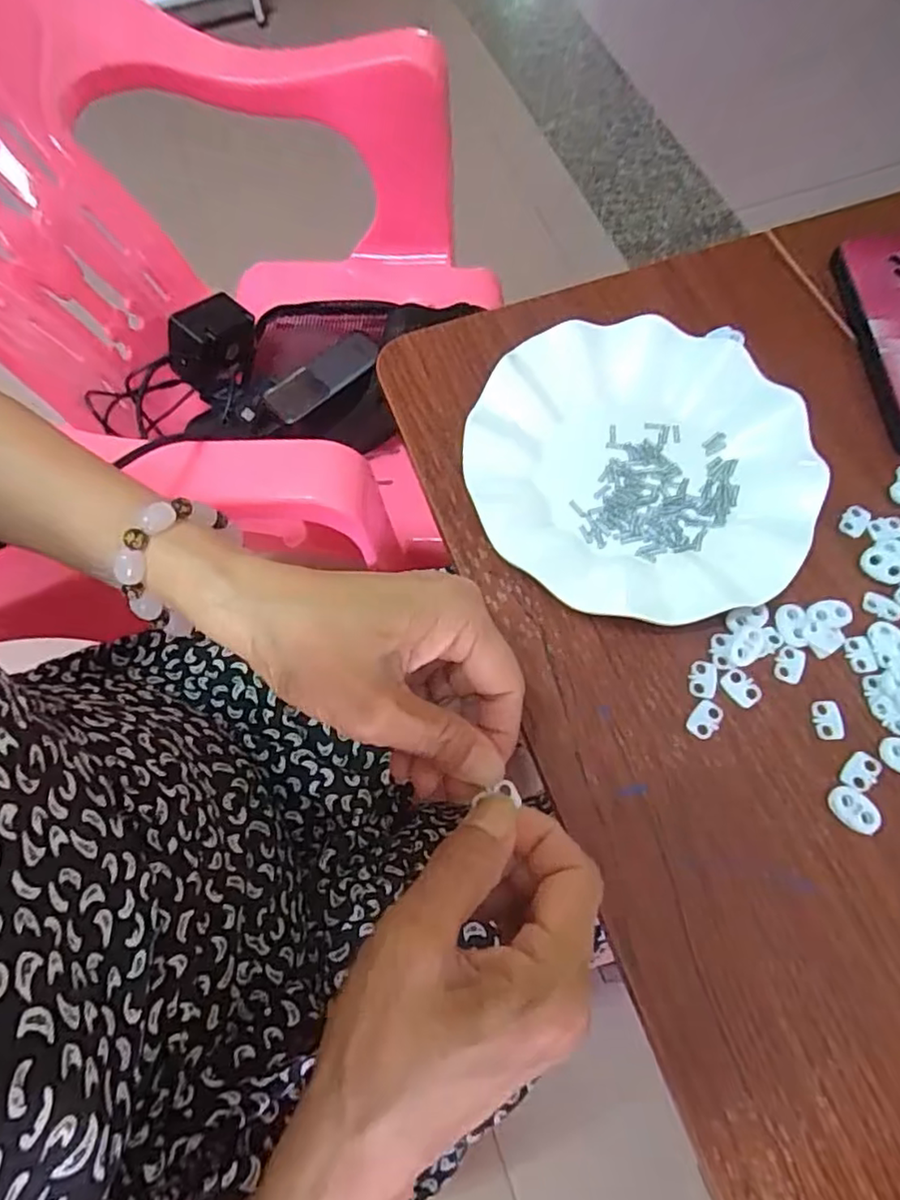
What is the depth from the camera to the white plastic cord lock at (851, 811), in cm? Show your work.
Opposite edges: (830, 792), (879, 829)
Actual size parallel to the image plane ~ 2.8 cm
Size in the image = sqrt((879 - 830)**2 + (829 - 792)**2) = 61 px
Focal length ~ 630 px
Distance from the camera = focal length * actual size / size in the image = 630 * 2.8 / 61 = 28.9 cm
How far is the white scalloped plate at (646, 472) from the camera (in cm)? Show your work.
Opposite edges: (463, 470), (829, 470)
Actual size parallel to the image plane ~ 20.3 cm
Size in the image = 829 - 463 = 366 px
Distance from the camera = focal length * actual size / size in the image = 630 * 20.3 / 366 = 34.9 cm
